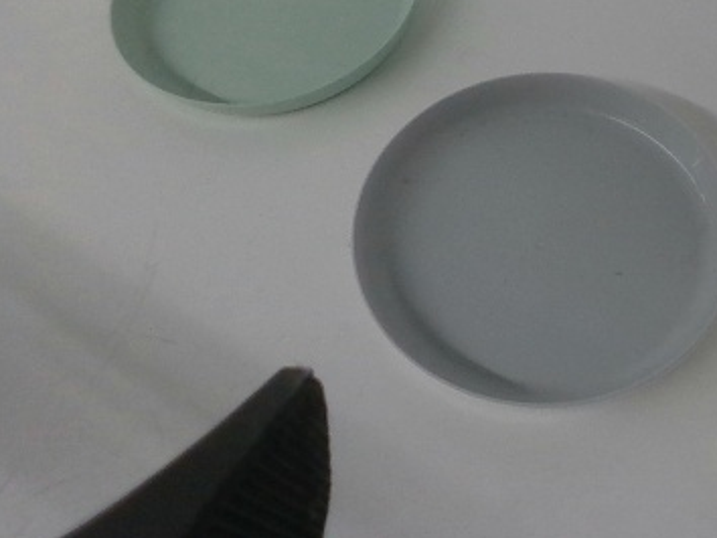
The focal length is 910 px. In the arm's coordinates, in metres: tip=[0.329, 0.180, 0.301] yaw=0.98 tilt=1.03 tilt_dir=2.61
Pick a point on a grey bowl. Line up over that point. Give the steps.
Grey bowl: pixel (543, 233)
Where the gripper would land: below the image
Error right in the image ≈ -0.012 m
Error up in the image ≈ 0.216 m
Image right, in the arm's axes = (cos(yaw), sin(yaw)) = (cos(0.98), sin(0.98)) = (0.557, 0.830)
Image up, in the arm's axes = (-sin(yaw), cos(yaw)) = (-0.830, 0.557)
Move = error right × image right + error up × image up = -0.012 × (0.557, 0.830) + 0.216 × (-0.830, 0.557) = (-0.186, 0.110) m
Goal = tip + move = (0.329, 0.180) + (-0.186, 0.110) = (0.143, 0.290) m
Length of the move = √((-0.186)² + 0.110²) = 0.216 m
Already lined up (within 0.02 m)? 0.216 ≥ 0.02, so no
